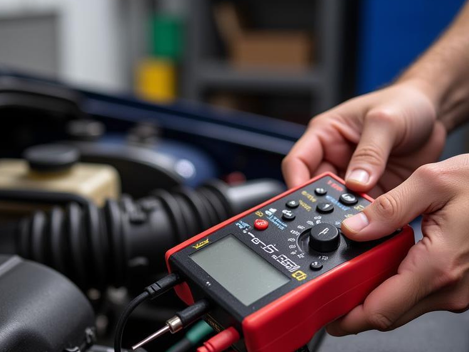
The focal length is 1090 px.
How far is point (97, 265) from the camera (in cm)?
102.0
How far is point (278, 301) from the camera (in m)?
0.794
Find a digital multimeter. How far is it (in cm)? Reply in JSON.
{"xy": [285, 268], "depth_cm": 83.0}
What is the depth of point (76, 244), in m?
1.012
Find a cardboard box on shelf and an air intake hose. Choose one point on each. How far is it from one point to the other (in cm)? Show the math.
Cardboard box on shelf: pixel (261, 42), depth: about 323.4 cm
Air intake hose: pixel (121, 230), depth: about 102.8 cm
Offset across the image: about 73.8 cm
Depth offset = 323.4 - 102.8 = 220.6 cm
Distance = sqrt(offset across the image^2 + depth offset^2) = sqrt(73.8^2 + 220.6^2) = 232.6 cm
